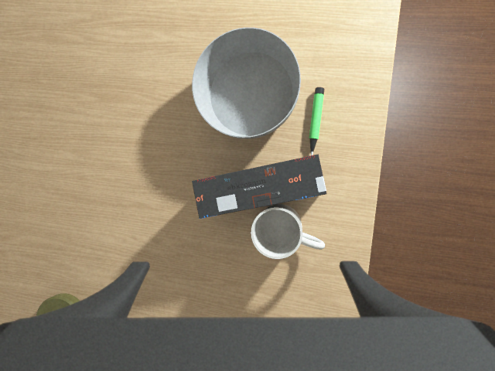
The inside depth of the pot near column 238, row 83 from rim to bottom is 60 mm.
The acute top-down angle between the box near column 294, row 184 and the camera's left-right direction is 11°.
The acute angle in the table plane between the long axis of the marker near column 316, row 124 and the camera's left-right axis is 83°.
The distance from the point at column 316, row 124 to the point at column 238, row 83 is 147 mm.
